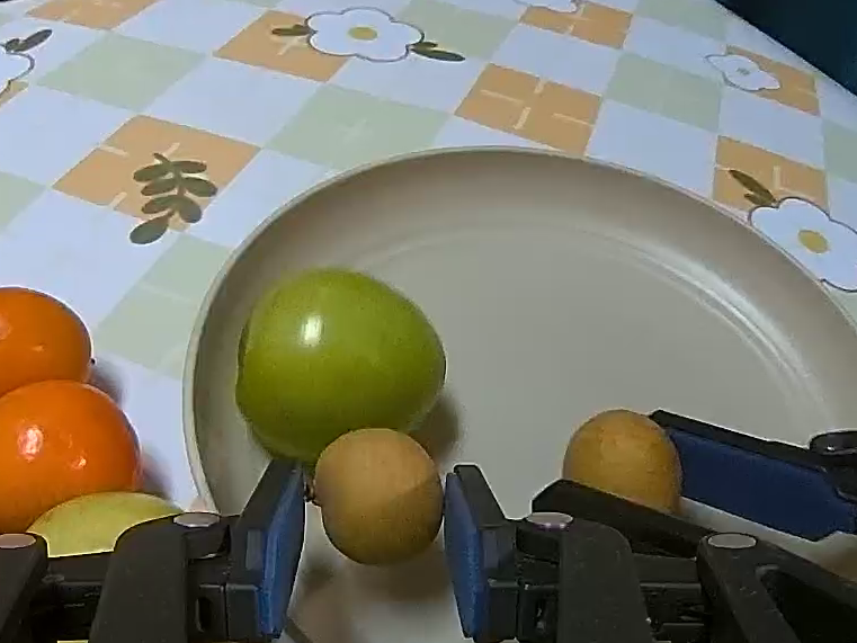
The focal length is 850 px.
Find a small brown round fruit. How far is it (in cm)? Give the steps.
Position in the image: (378, 494)
Edge pixels: (362, 430), (396, 565)
Size in pixels = √((396 - 362)² + (565 - 430)²) = 139 px
Real size ≈ 2.6 cm
Distance from the camera = focal length × real size / size in pixels = 850 × 2.6 / 139 = 15.9 cm
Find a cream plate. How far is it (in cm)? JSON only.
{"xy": [669, 253], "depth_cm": 26.7}
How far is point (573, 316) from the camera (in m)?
0.25
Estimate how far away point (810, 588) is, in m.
0.08
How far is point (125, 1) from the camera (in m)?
0.39
